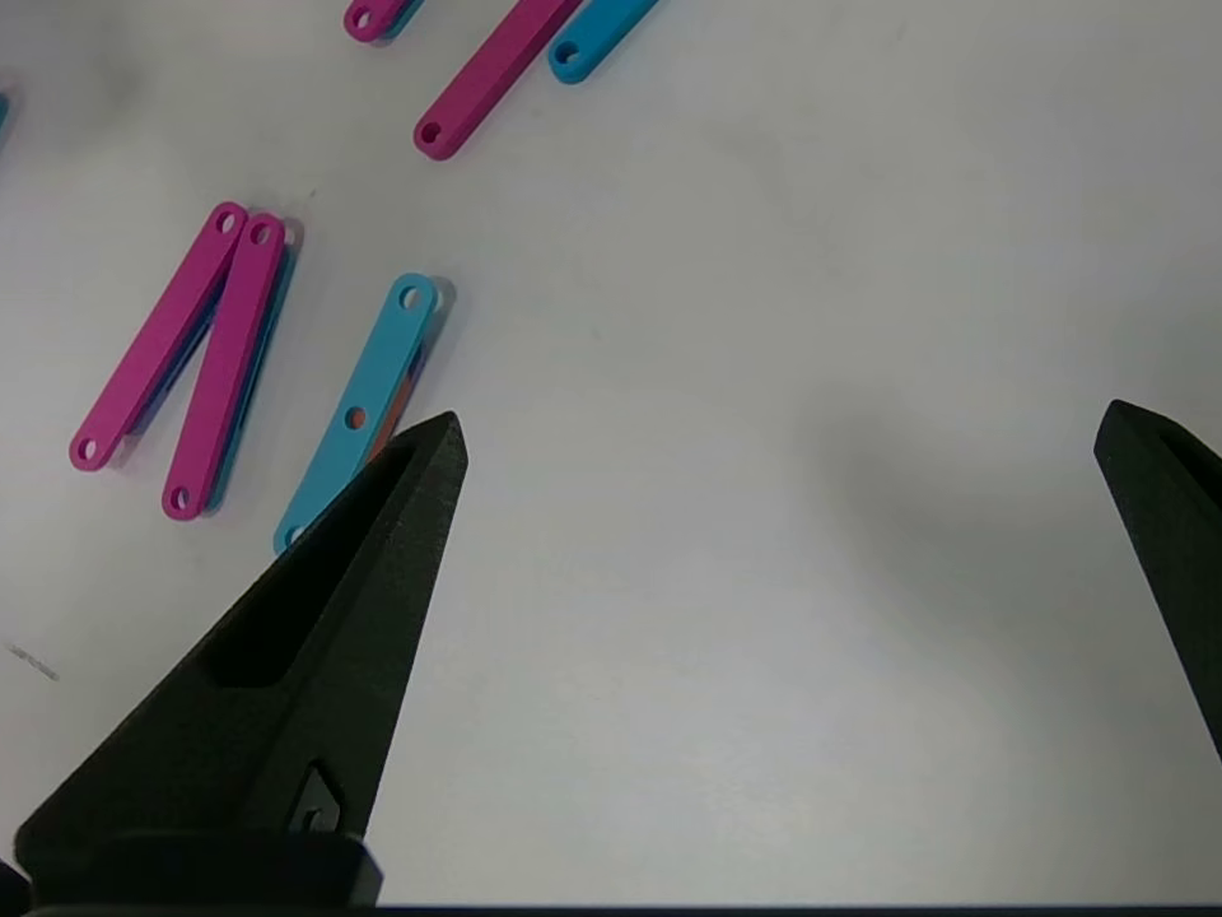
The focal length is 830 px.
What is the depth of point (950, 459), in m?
0.262
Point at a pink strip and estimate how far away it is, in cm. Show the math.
Location: (171, 322)
Edges: (81, 469), (241, 207)
Apparent size = √((241 - 81)² + (469 - 207)²) = 307 px
True size ≈ 12.8 cm
Depth = focal length · true size / apparent size = 830 · 12.8 / 307 = 34.6 cm
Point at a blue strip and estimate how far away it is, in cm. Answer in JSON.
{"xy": [391, 352], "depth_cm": 31.1}
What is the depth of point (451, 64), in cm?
34.2
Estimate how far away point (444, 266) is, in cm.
32.6
